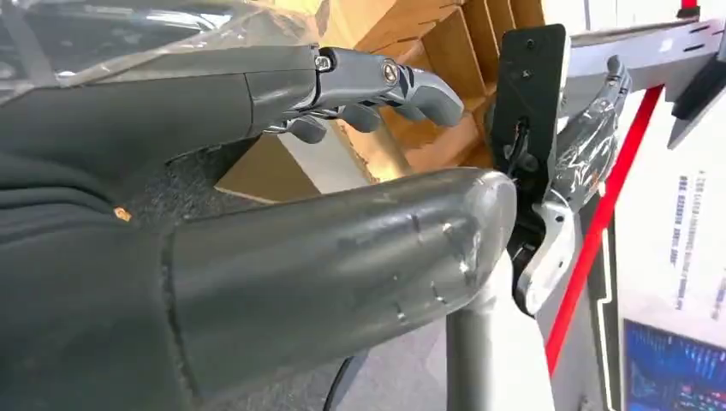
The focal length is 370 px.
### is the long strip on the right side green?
No, it's red.

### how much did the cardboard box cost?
Can't tell from a photo.

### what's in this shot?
A sideways wrist-camera view of dark grey robot hand parts in front, with cardboard boxes, another mechanical hand partly wrapped in clear plastic, a red strip and a white panel with printed text behind.

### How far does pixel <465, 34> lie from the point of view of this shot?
I'd estimate 34.6 centimetres.

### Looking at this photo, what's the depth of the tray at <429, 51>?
It's 38.3 centimetres away.

